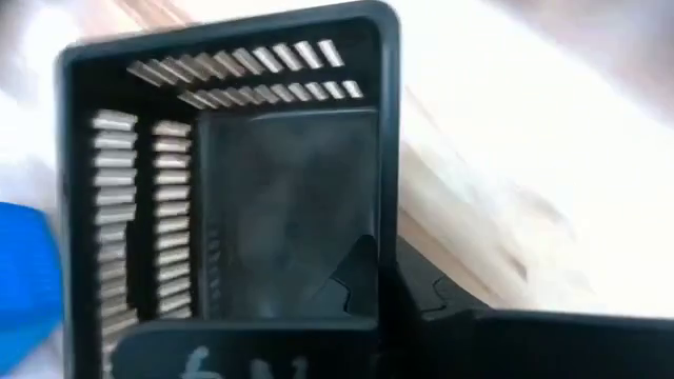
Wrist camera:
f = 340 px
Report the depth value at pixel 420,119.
That's 7.1 inches.

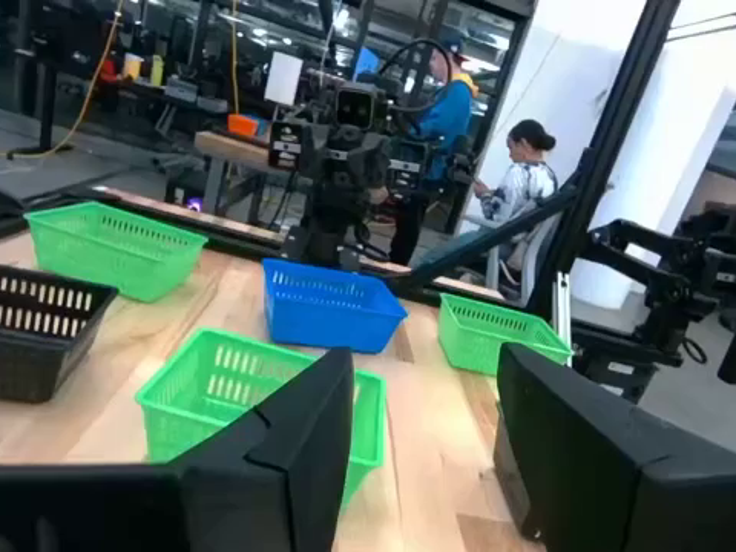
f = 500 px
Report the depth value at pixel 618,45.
That's 159.7 inches.

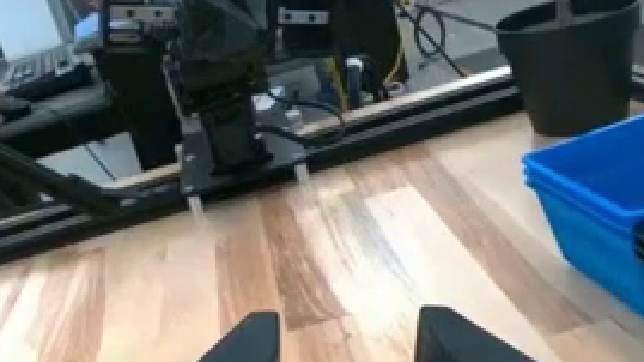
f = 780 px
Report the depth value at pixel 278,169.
That's 28.7 inches.

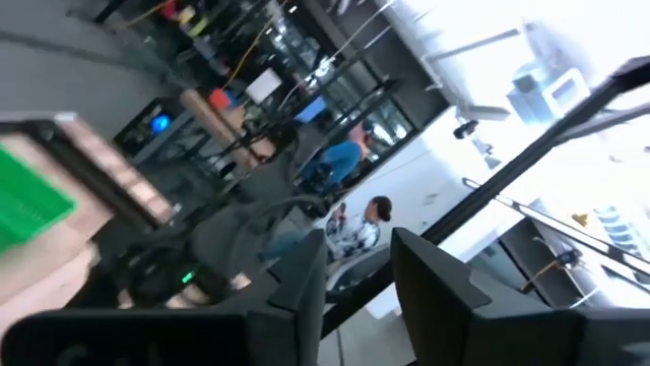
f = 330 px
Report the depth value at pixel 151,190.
That's 32.9 inches.

